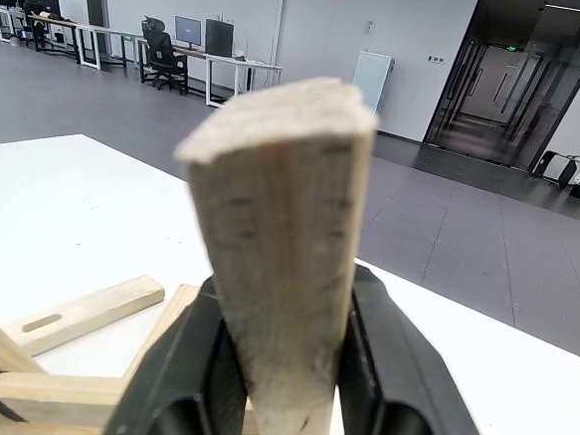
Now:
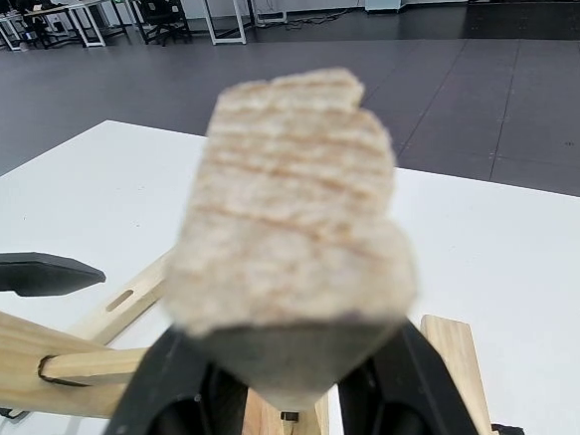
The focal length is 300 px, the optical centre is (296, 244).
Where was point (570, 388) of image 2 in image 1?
out of view
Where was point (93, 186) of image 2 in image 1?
[46, 194]
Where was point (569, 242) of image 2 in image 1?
[483, 357]
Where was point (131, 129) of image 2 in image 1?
[107, 152]
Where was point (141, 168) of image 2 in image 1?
[106, 191]
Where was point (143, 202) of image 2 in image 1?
[98, 224]
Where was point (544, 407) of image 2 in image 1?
out of view
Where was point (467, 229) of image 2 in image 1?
hidden
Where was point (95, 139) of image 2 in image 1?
[63, 150]
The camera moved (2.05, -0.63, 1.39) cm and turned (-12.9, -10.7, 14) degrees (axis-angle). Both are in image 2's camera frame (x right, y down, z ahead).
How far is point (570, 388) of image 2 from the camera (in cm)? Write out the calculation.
In image 1: out of view, so can't triangulate
Estimated depth ≈ 21.9 cm
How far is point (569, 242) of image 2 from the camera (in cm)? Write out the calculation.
In image 1: (483, 357)
Lens distortion: small
Corrected for the turn = (483, 357) rotated by (12.9, 10.7, -14) degrees = (578, 237)
Shift in x = 578 − 569 = 9 px, too small to triangulate
Estimated depth ≈ 31.1 cm
